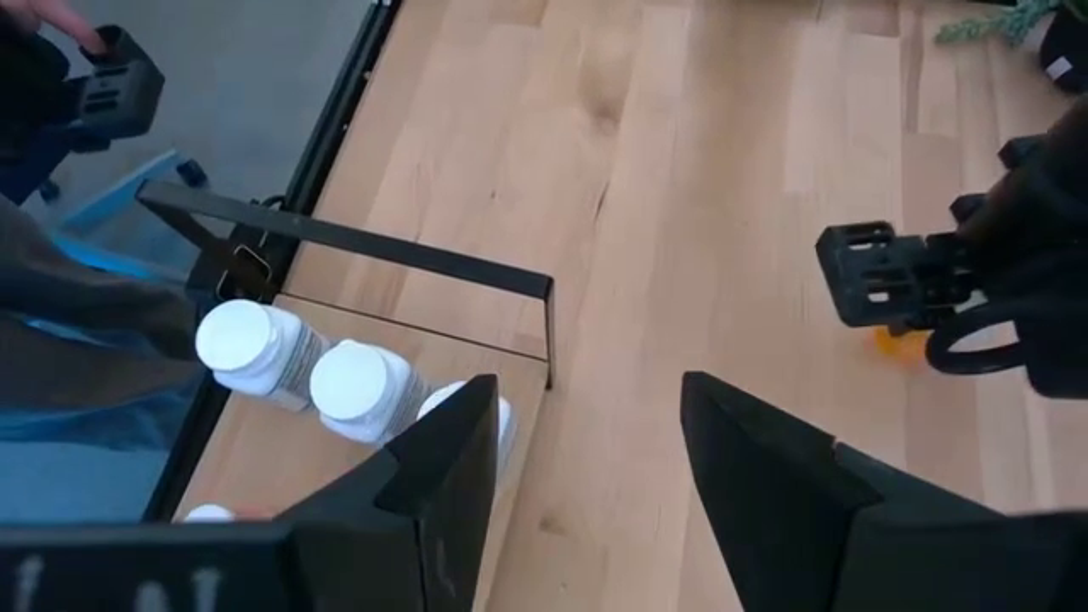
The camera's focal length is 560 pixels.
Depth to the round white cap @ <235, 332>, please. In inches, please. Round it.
11
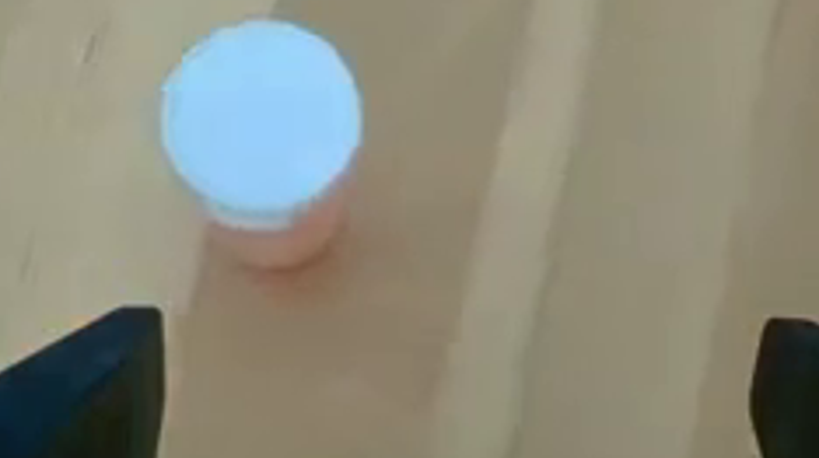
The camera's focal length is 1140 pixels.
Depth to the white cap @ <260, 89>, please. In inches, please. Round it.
6
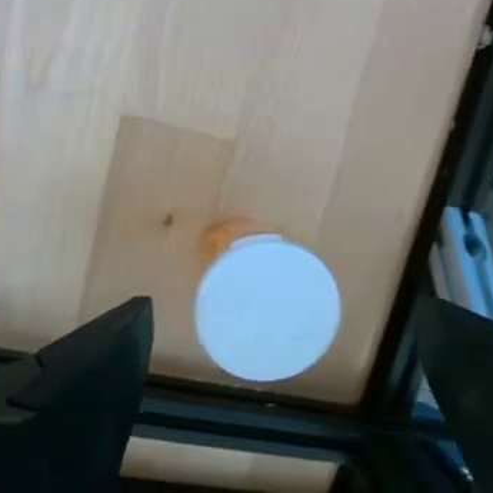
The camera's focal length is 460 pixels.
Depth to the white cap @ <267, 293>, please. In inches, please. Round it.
6
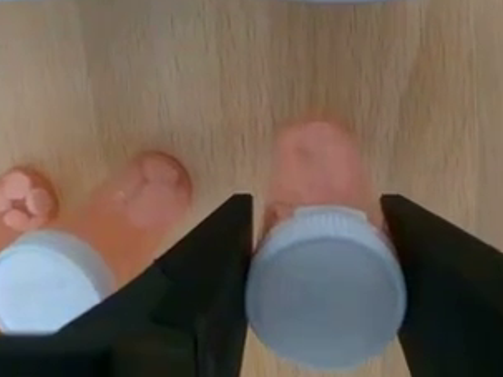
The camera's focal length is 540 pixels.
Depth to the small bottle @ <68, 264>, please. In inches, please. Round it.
4
